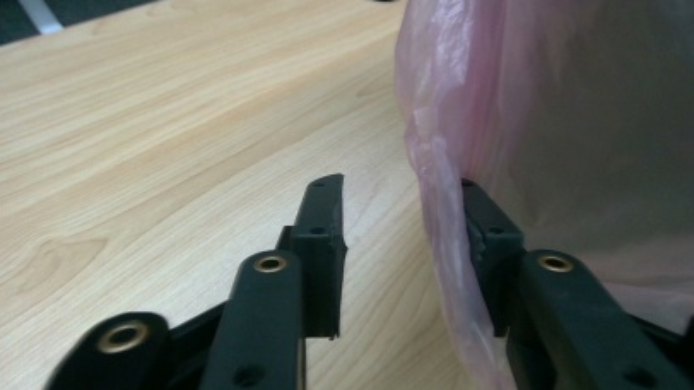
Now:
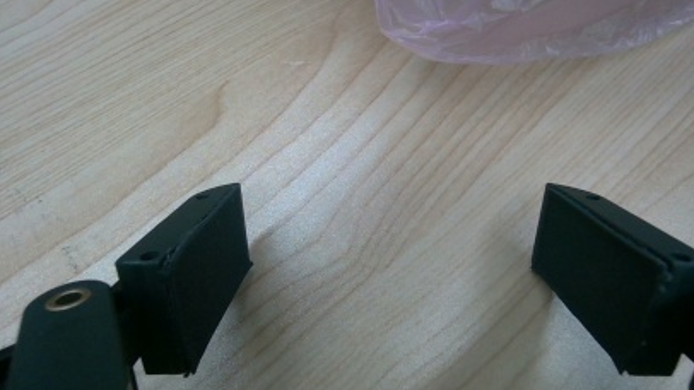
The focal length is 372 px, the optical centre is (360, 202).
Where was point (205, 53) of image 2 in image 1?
out of view
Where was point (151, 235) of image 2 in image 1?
on the gripper
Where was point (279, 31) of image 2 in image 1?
out of view
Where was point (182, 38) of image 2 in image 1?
out of view
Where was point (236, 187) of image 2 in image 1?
on the gripper
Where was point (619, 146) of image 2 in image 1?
out of view
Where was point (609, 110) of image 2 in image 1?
out of view
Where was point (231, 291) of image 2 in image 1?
on the gripper
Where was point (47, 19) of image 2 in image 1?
out of view
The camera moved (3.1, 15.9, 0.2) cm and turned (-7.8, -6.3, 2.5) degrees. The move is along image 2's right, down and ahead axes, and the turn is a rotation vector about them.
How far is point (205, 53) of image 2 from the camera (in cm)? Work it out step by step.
Same point in image 1: out of view, so can't triangulate
Depth by eye: about 13.6 cm
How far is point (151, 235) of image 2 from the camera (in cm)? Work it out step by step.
Same point in image 1: it moves with the camera, so can't triangulate
Depth by eye: about 7.1 cm
